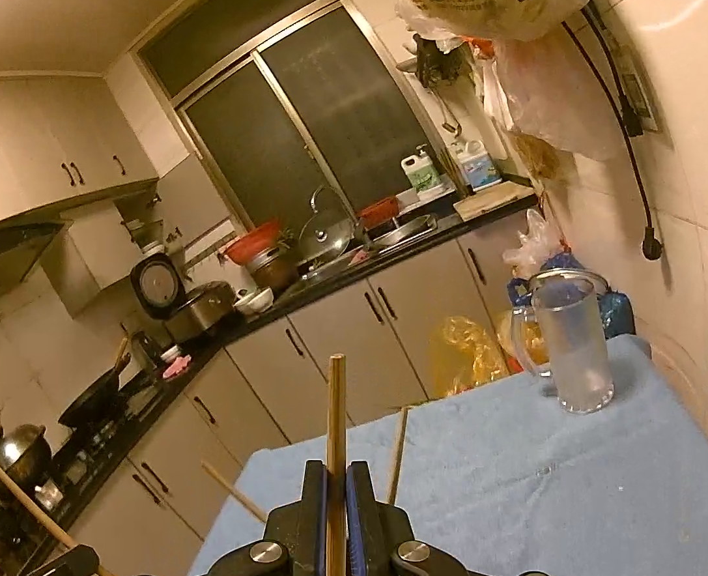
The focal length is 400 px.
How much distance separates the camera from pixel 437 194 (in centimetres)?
189.2

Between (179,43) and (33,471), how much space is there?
2.26 m

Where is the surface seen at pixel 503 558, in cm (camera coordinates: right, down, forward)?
(15.0, 24.9, 29.9)

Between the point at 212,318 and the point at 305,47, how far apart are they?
1481 mm

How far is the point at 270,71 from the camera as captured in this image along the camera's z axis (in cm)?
189.9

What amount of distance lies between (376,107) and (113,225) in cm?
141.8

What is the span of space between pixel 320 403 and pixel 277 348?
32.5 centimetres

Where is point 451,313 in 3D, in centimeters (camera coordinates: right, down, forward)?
(37.1, 9.1, 150.7)

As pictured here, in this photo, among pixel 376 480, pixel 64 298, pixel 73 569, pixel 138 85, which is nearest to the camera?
pixel 73 569

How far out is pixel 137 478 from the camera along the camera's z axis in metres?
1.01

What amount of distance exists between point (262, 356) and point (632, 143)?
5.168 ft

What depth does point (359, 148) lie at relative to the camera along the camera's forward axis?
6.538 feet

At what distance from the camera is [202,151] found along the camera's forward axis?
2.06m

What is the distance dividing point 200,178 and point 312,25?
1.04 m

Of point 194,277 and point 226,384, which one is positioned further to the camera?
point 194,277

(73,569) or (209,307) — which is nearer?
(73,569)

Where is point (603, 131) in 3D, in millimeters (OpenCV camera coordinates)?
(373, -256, 489)

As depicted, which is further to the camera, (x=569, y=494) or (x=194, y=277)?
(x=194, y=277)

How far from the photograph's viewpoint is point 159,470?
1.10 meters

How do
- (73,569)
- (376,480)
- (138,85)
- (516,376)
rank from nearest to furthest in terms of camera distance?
(73,569) < (376,480) < (516,376) < (138,85)

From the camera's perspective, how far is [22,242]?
103.6cm

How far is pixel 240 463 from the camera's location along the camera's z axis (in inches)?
58.17

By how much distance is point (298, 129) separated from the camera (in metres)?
1.99
